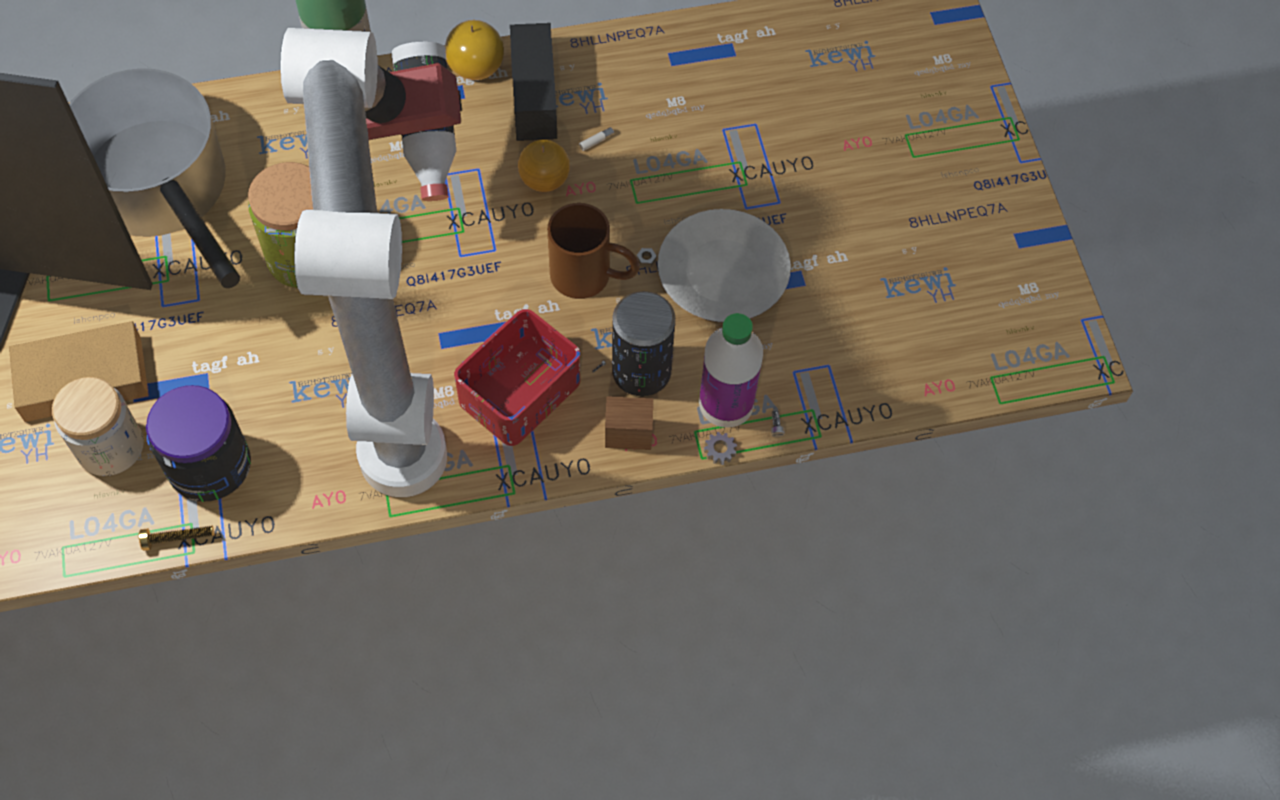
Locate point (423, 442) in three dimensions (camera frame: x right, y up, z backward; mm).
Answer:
(-217, -43, -1638)

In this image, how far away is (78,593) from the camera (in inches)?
66.85

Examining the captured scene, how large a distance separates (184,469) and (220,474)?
43mm

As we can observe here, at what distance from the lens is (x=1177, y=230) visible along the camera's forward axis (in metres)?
2.69

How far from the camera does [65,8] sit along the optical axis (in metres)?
2.86

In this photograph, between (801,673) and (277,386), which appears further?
(801,673)

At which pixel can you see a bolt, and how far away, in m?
(777, 425), 1.773 m

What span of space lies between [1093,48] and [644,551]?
1237 mm

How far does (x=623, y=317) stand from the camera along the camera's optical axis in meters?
1.70

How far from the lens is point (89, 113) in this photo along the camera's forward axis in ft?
6.18

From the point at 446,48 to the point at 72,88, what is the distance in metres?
1.11

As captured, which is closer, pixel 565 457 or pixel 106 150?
pixel 565 457

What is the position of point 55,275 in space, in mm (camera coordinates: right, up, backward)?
(-630, 134, -1762)

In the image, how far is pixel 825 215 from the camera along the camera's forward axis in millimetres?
1913

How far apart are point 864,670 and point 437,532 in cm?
65.4

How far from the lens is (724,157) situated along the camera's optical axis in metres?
1.95

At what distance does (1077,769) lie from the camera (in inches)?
89.60

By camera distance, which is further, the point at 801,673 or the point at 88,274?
the point at 801,673
